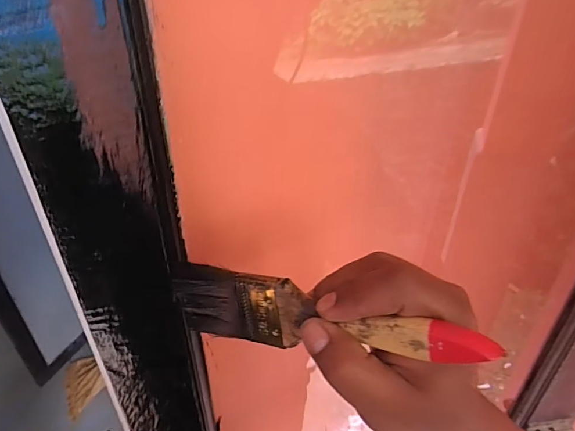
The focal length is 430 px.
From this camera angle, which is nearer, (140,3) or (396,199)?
(140,3)

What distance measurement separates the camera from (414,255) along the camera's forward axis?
246.2 centimetres

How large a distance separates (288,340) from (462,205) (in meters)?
1.35

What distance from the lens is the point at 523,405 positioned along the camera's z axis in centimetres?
44.1

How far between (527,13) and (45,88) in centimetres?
122.9

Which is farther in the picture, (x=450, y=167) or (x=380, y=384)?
(x=450, y=167)

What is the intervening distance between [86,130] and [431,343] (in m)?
0.19

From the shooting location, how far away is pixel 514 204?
4.052 feet

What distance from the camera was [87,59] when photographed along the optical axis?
197 mm

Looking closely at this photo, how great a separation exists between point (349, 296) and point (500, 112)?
124.5 cm

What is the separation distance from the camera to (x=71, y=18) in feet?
0.62

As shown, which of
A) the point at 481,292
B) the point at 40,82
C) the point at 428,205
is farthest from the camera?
the point at 428,205

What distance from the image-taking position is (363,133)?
255.3 cm

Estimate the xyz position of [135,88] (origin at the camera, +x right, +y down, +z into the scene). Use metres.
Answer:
(-0.073, -0.060, 0.210)

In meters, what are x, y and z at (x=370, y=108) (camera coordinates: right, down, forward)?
(0.460, -0.588, 2.471)

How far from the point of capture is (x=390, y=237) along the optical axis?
2601mm

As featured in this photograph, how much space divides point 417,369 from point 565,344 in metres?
0.27

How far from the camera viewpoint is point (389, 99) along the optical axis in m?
2.38

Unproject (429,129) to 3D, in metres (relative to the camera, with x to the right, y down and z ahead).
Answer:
(0.703, -0.422, 2.201)

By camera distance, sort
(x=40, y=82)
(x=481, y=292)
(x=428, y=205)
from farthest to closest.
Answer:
(x=428, y=205)
(x=481, y=292)
(x=40, y=82)

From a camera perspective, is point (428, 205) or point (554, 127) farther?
point (428, 205)

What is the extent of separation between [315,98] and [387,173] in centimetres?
62.9

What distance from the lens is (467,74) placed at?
75.19 inches
